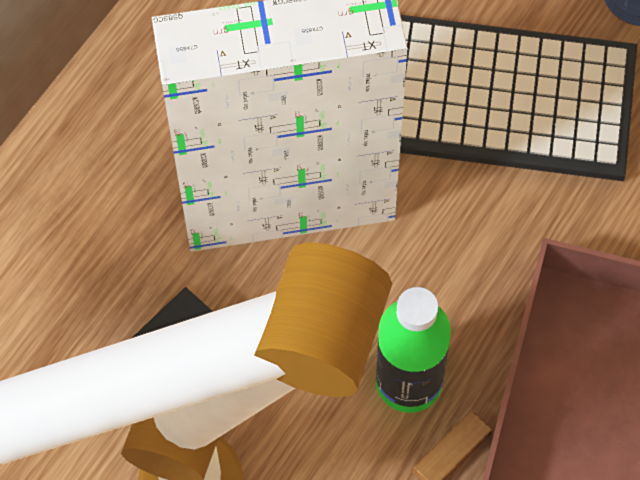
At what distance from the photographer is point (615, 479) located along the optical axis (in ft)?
5.036

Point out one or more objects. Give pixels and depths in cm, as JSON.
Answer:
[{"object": "block", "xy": [453, 449], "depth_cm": 153.3}, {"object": "keyboard", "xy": [517, 98], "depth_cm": 165.7}]

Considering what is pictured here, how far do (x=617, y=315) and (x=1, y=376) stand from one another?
509 millimetres

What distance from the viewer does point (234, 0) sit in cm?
171.8

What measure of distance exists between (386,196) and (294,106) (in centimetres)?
19.7

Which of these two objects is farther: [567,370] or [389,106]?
[567,370]

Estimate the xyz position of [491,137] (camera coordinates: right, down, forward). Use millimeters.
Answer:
(146, -87, 1643)

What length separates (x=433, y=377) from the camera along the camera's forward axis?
1498 mm

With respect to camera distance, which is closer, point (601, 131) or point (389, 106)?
point (389, 106)

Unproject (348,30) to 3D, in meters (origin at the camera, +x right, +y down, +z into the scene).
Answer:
(0.020, -0.148, 1.364)

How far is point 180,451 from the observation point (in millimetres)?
1346

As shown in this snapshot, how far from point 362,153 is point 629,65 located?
0.996 feet

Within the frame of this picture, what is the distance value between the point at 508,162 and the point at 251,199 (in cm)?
23.8

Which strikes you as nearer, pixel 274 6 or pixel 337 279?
pixel 337 279

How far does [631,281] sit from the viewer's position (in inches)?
62.44

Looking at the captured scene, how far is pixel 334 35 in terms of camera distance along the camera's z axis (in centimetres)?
136.3

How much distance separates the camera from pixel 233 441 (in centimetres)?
155.3

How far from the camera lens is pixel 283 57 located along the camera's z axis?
135.6 centimetres
